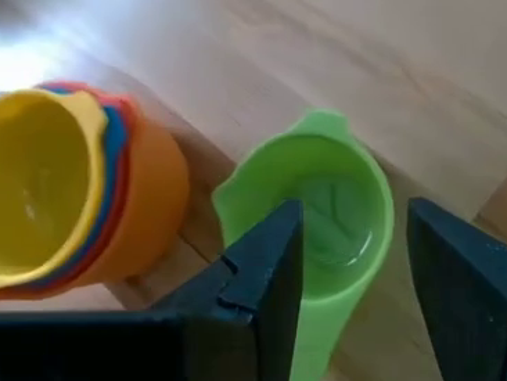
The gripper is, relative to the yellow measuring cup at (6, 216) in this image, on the right.
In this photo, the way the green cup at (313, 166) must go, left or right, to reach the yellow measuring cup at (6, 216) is left.
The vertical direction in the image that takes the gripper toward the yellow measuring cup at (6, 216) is down.
